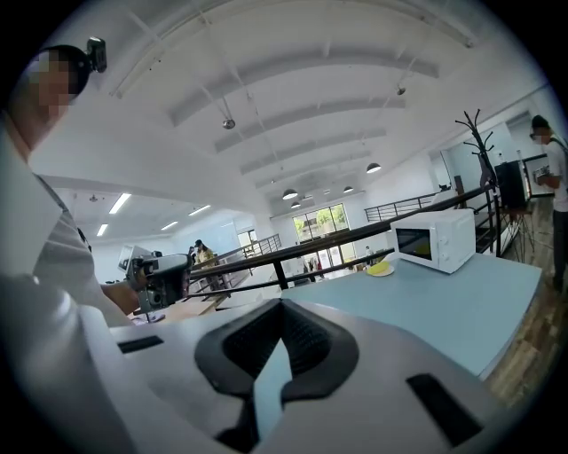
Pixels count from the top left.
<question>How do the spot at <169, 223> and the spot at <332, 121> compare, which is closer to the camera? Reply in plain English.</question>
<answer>That's the spot at <332, 121>.</answer>
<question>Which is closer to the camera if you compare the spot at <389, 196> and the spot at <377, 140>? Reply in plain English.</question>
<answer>It's the spot at <377, 140>.</answer>
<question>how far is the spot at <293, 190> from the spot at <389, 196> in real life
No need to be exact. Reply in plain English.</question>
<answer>Roughly 15 ft.</answer>
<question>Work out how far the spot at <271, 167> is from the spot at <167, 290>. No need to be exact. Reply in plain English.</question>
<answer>Looks like 17 ft.</answer>
